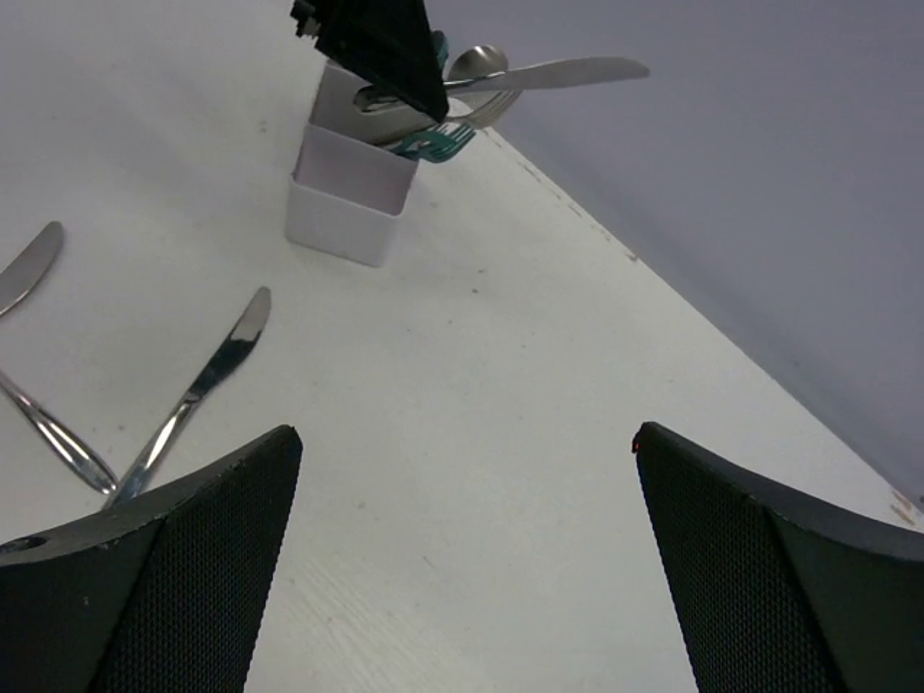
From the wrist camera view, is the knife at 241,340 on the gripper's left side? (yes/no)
yes

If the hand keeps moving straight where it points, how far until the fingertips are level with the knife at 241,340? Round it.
about 21cm

